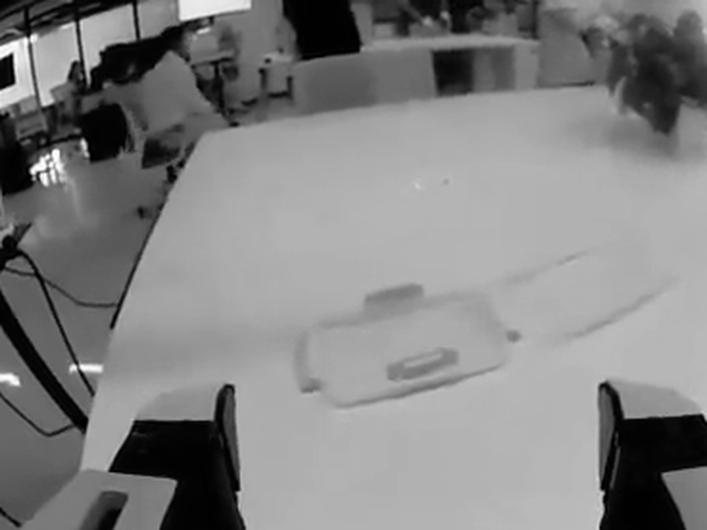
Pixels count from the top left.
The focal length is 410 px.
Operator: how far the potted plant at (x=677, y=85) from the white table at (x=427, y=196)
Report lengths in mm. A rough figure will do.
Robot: ~570 millimeters
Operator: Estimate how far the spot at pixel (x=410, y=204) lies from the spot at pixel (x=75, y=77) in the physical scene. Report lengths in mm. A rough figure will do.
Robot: ~5384 millimeters
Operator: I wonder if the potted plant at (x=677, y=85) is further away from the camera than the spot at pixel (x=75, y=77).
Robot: no
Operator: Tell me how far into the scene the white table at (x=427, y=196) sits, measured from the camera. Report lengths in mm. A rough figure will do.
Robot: ~636 millimeters
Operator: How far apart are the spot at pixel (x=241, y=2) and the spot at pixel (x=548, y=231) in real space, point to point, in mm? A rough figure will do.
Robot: ~3009 millimeters
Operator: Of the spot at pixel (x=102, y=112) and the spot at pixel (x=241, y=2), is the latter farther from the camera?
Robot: no
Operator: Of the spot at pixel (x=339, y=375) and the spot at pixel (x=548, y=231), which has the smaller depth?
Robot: the spot at pixel (x=339, y=375)
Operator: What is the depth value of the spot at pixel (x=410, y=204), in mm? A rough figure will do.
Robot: ~618 millimeters
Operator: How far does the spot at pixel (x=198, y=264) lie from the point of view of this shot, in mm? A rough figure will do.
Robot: ~547 millimeters
